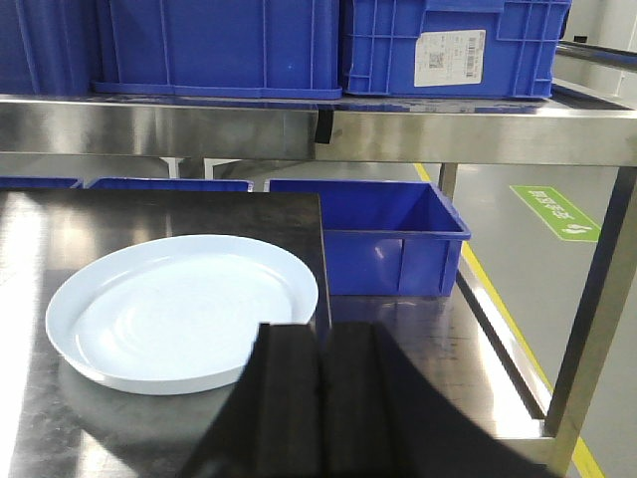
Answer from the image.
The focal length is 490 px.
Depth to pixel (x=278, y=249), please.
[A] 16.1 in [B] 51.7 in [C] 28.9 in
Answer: [A]
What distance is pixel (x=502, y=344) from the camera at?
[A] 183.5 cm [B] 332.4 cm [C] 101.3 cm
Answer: [C]
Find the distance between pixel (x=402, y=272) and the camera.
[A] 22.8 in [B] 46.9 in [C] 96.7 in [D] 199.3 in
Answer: [B]
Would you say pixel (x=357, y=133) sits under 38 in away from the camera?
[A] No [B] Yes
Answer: [B]
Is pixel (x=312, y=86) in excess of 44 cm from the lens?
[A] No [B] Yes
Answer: [B]
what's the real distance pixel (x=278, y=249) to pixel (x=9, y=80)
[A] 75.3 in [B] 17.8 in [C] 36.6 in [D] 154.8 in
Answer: [B]
